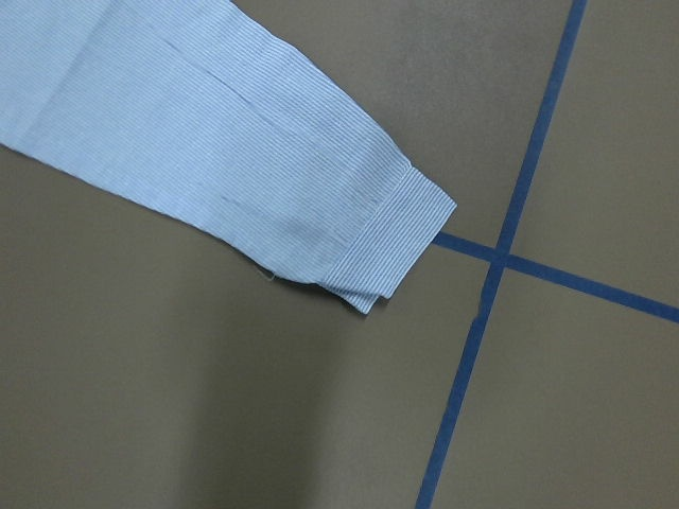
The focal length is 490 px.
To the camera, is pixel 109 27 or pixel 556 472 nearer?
pixel 556 472

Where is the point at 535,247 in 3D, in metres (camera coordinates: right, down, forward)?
(0.136, -0.004, 0.343)

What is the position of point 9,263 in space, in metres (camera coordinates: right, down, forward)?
(-0.240, 0.008, 0.353)

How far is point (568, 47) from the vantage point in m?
0.353

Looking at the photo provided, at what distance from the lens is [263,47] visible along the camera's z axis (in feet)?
1.185

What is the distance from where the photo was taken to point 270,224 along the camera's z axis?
0.348 metres

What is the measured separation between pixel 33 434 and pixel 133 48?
287mm

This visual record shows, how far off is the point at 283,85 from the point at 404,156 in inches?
3.98

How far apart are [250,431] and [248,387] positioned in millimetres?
30

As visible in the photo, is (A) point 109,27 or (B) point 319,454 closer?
(B) point 319,454

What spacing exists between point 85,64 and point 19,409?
0.254 m

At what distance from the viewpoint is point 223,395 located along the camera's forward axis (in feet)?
1.122

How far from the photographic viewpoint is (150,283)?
349 mm

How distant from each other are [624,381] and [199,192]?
323 millimetres

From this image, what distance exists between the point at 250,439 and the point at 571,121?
31.7cm

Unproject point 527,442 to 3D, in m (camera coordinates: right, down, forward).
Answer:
(0.127, 0.129, 0.334)

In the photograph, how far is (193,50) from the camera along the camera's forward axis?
36.1 centimetres

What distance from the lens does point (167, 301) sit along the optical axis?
13.70 inches

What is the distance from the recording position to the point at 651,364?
335mm

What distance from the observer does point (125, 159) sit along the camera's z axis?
35.5 cm
